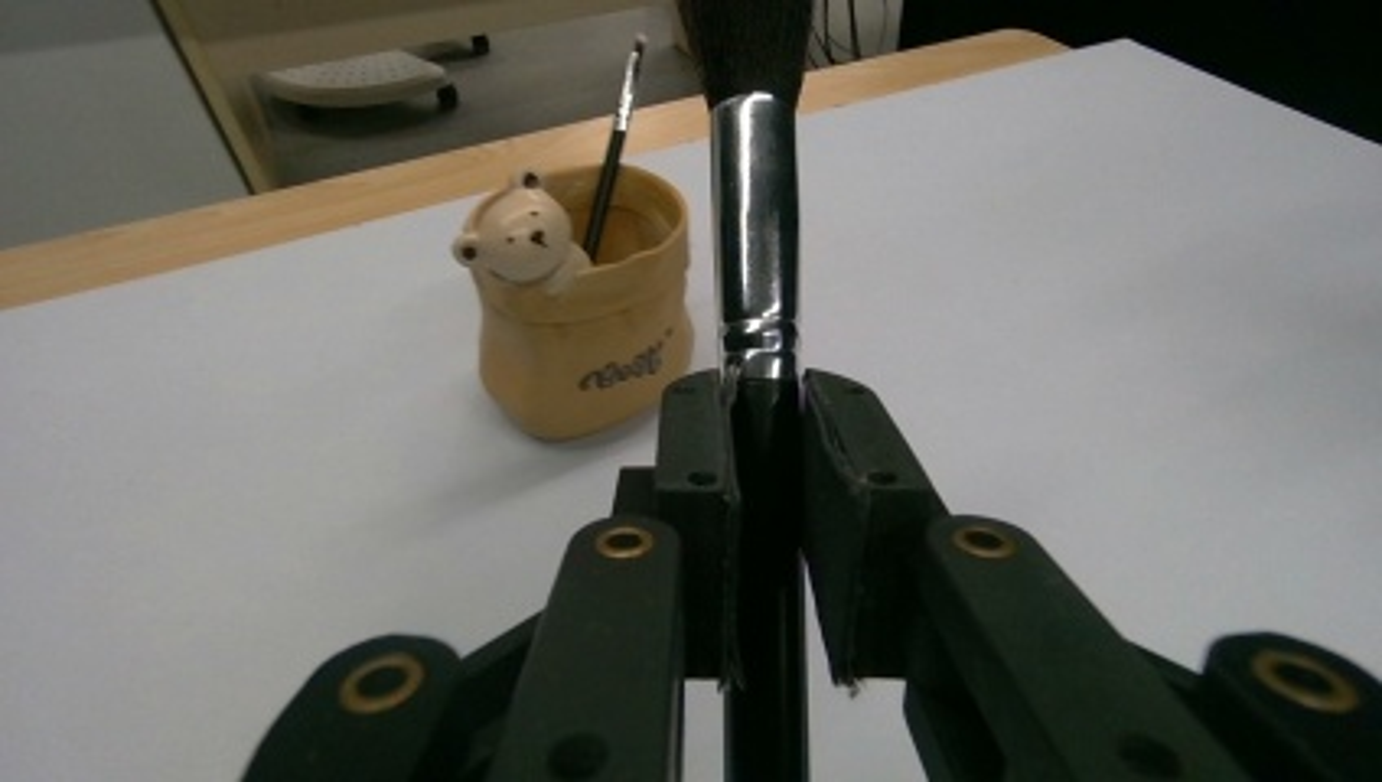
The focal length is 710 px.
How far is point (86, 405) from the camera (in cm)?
28.6
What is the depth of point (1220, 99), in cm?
48.9
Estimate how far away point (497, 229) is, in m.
0.20
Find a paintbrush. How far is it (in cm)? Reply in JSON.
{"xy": [611, 167], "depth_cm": 26.3}
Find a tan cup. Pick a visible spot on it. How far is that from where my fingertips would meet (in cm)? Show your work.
Where the fingertips would meet: at (752, 438), depth ≈ 11.4 cm
Tan cup: at (581, 350), depth ≈ 24.1 cm
Forward = object depth - fingertip depth = 24.1 - 11.4 = 12.7 cm
Right of the fingertips ≈ -4.7 cm
Down from the fingertips ≈ -2.1 cm
Total distance = √(forward² + right² + down²) = √(12.7² + (-4.7)² + (-2.1)²) = 13.7 cm
